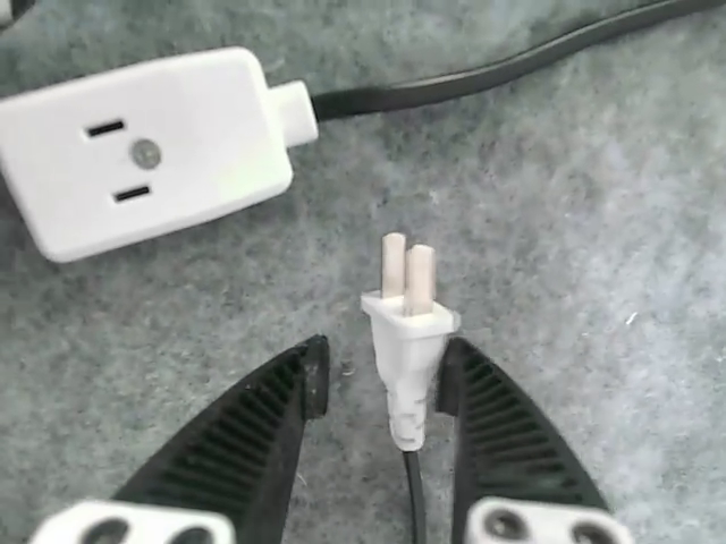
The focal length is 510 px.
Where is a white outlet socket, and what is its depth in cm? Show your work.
Pixel: (148, 149)
Edges: (136, 65), (182, 228)
Apparent size = √((182 - 136)² + (228 - 65)²) = 169 px
True size ≈ 3.0 cm
Depth = focal length · true size / apparent size = 510 · 3.0 / 169 = 9.1 cm
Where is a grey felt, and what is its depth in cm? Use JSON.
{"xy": [589, 227], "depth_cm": 13.3}
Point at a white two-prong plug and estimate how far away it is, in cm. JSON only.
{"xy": [408, 329], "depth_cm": 11.5}
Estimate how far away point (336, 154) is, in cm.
11.8
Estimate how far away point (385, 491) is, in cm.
13.8
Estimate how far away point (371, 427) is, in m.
0.133
